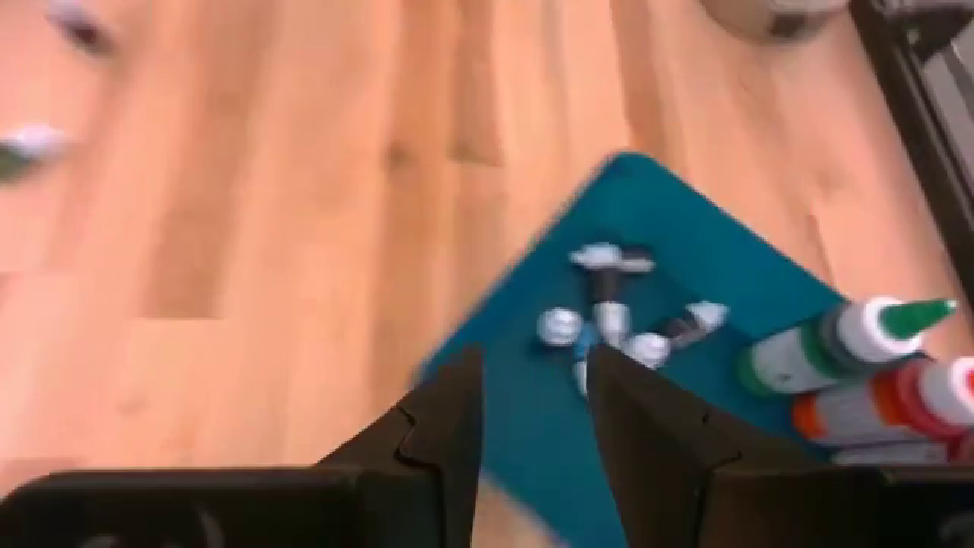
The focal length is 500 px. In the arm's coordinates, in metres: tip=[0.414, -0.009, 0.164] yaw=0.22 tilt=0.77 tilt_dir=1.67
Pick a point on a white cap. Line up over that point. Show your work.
White cap: at (945, 379)
Spot straight below the gripper: (468, 436)
Error right in the picture: about 0.193 m
Error up in the picture: about 0.015 m
Picture right, in the arm's axes = (cos(yaw), sin(yaw)) = (cos(0.22), sin(0.22)) = (0.976, 0.218)
Picture up, in the arm's axes = (-sin(yaw), cos(yaw)) = (-0.218, 0.976)
Move = error right * picture right + error up * picture up = 0.193 * (0.976, 0.218) + 0.015 * (-0.218, 0.976) = (0.185, 0.057) m
Goal = tip + move = (0.414, -0.009) + (0.185, 0.057) = (0.599, 0.048) m
Distance to move = sqrt(0.185^2 + 0.057^2) = 0.194 m
Lined up before the move (within 0.02 m)? 0.194 >= 0.02, so no
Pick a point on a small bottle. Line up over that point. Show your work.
Small bottle: at (702, 318)
Spot straight below the gripper: (468, 436)
Error right in the picture: about 0.136 m
Error up in the picture: about 0.066 m
Picture right, in the arm's axes = (cos(yaw), sin(yaw)) = (cos(0.22), sin(0.22)) = (0.976, 0.218)
Picture up, in the arm's axes = (-sin(yaw), cos(yaw)) = (-0.218, 0.976)
Move = error right * picture right + error up * picture up = 0.136 * (0.976, 0.218) + 0.066 * (-0.218, 0.976) = (0.118, 0.094) m
Goal = tip + move = (0.414, -0.009) + (0.118, 0.094) = (0.532, 0.085) m
Distance to move = sqrt(0.118^2 + 0.094^2) = 0.151 m
Lined up before the move (within 0.02 m)? 0.151 >= 0.02, so no
